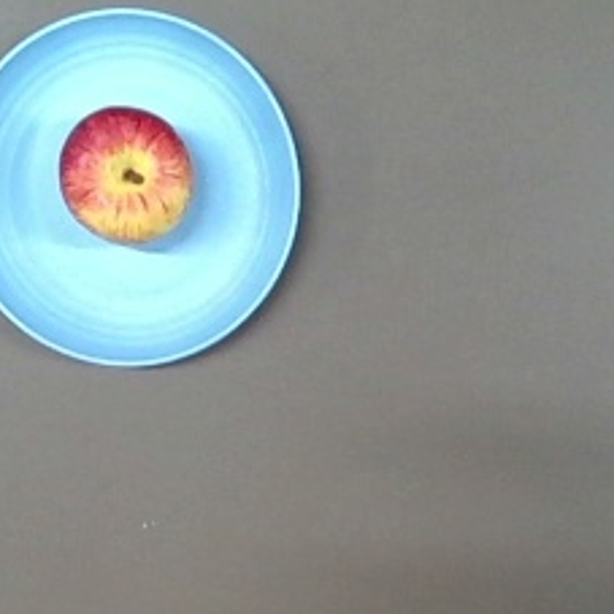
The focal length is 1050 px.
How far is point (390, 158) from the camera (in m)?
0.62
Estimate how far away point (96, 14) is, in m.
0.58
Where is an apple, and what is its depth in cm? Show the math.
Position in the image: (123, 160)
Edge pixels: (77, 125), (174, 223)
Size in the image = √((174 - 77)² + (223 - 125)²) = 138 px
Actual size ≈ 7.2 cm
Distance = focal length × actual size / size in the image = 1050 × 7.2 / 138 = 54.8 cm
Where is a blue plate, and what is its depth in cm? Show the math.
Position in the image: (98, 301)
Edge pixels: (127, 9), (127, 366)
Size in the image = 366 - 9 = 357 px
Actual size ≈ 20.0 cm
Distance = focal length × actual size / size in the image = 1050 × 20.0 / 357 = 58.8 cm
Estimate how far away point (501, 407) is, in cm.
64.5
